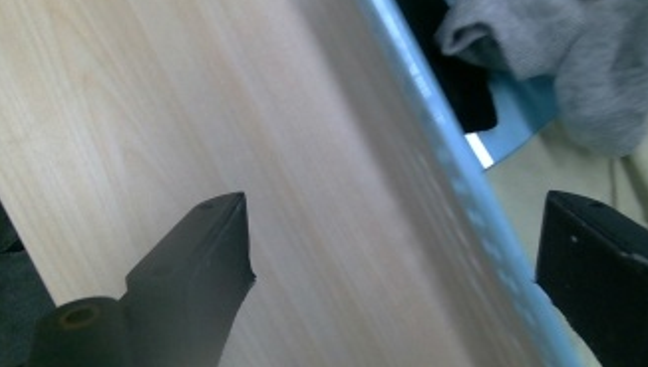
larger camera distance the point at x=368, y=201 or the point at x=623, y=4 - the point at x=368, y=201
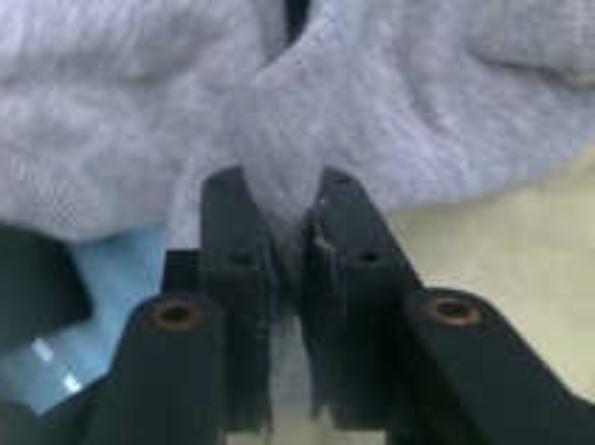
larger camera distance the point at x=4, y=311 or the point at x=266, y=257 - the point at x=4, y=311
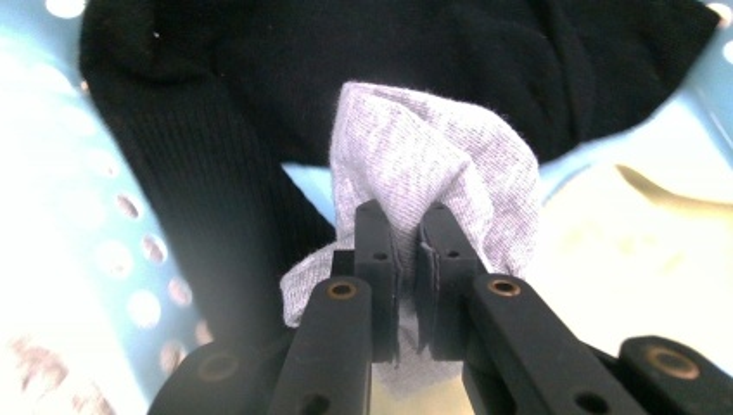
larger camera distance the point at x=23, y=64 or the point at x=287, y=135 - the point at x=287, y=135
